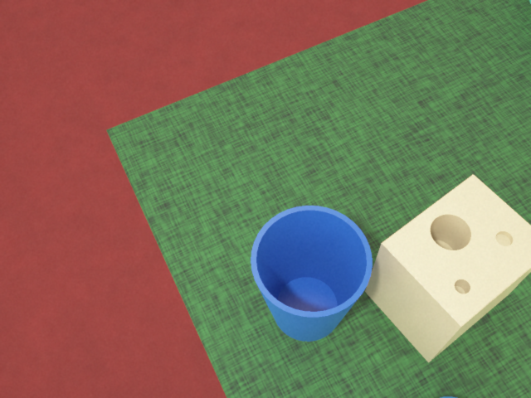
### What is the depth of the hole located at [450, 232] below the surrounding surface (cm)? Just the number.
3.4

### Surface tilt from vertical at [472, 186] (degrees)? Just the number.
90

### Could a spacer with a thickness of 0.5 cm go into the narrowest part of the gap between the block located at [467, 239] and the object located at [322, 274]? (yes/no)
yes

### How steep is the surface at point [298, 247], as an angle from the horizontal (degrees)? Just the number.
83

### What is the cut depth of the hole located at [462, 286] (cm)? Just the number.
1.0

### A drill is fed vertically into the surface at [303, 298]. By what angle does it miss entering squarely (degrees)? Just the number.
0

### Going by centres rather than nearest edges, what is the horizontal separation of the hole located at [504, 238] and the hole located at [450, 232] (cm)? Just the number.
3.0

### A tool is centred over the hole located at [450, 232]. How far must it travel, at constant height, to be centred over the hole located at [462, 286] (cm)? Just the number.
3.3

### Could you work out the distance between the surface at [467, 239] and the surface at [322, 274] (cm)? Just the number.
10.0

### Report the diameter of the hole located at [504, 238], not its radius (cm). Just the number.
0.9

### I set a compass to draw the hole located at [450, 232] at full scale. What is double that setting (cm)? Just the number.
2.3

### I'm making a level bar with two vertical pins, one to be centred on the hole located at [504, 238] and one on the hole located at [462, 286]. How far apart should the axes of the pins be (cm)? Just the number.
4.0

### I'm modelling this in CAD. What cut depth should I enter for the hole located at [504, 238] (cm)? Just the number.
0.4

